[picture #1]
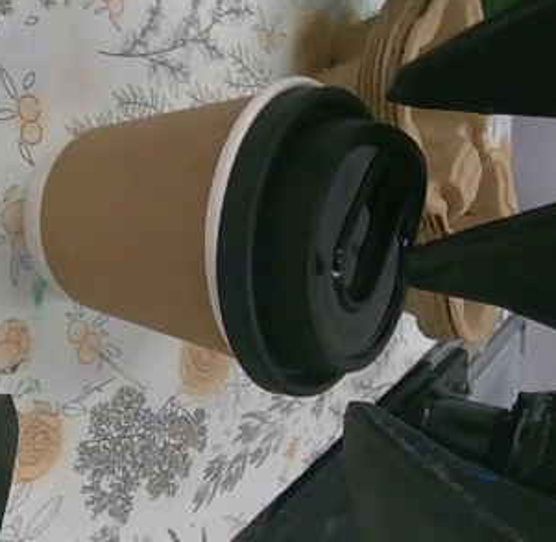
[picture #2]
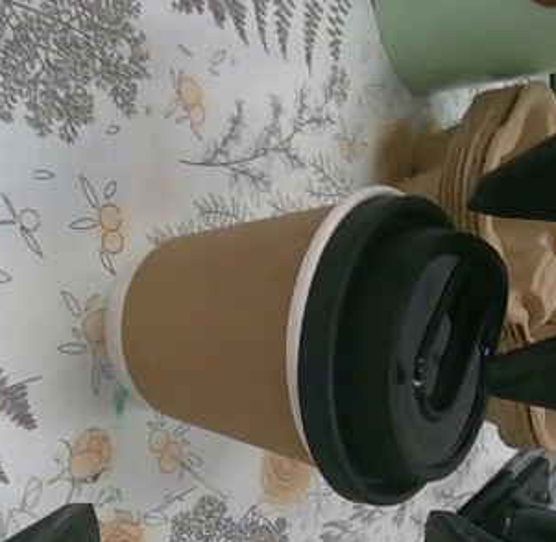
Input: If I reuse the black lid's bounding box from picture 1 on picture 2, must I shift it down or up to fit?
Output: down
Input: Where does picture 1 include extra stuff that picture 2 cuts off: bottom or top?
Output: bottom
